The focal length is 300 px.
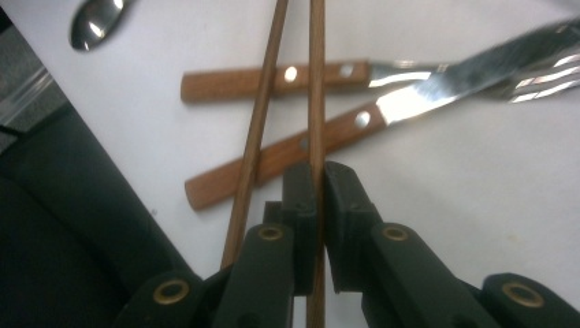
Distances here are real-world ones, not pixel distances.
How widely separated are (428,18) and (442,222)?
104 mm

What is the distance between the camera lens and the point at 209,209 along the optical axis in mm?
148

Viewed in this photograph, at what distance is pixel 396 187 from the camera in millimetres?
135

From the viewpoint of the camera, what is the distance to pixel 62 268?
17.5 cm

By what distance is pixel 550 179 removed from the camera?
124 mm

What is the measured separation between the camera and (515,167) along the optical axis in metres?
0.128

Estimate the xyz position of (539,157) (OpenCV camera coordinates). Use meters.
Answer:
(0.107, -0.003, 0.127)

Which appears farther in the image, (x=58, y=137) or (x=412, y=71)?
(x=58, y=137)

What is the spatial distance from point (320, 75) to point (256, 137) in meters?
0.042

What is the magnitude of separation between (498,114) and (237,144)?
0.124 metres

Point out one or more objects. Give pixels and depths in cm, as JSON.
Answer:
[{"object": "spoon", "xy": [96, 23], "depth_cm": 19.5}]

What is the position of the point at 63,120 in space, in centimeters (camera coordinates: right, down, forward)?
(-20.4, -3.9, 26.6)

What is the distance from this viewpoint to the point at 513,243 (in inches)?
4.75

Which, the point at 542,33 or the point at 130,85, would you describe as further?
the point at 130,85

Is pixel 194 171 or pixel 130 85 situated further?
pixel 130 85

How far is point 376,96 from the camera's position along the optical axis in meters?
0.147

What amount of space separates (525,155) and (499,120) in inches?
0.71

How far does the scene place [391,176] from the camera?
136 millimetres
